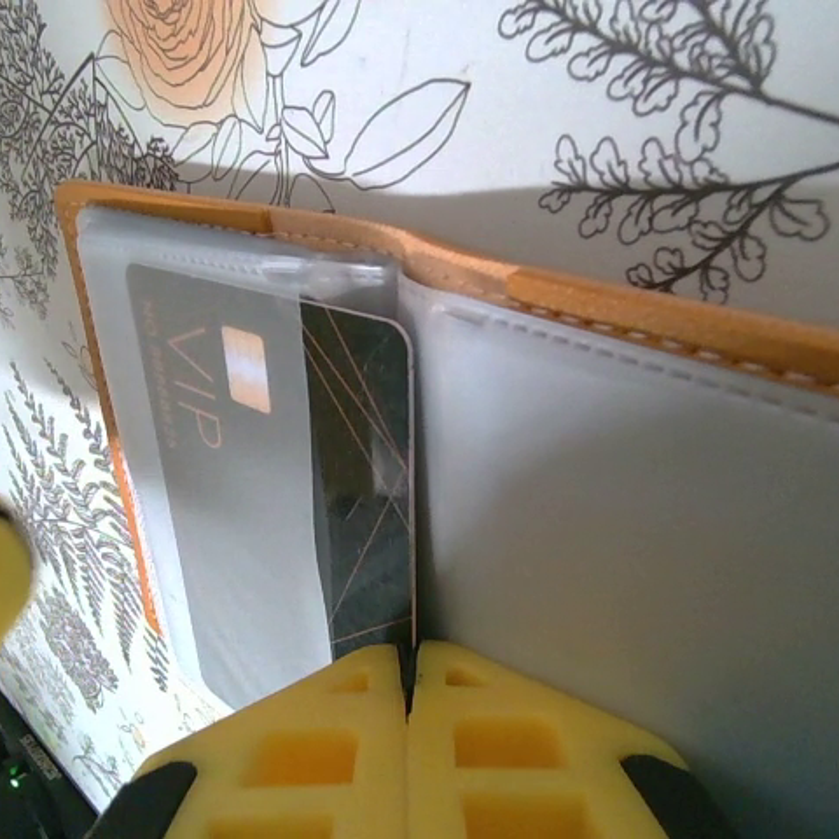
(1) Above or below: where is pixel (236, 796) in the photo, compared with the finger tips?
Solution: below
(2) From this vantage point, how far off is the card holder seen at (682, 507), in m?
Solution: approximately 0.061 meters
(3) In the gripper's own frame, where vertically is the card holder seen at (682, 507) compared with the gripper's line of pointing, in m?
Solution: up: 0.038 meters
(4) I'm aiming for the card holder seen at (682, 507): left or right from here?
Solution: right
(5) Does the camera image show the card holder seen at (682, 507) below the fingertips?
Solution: no
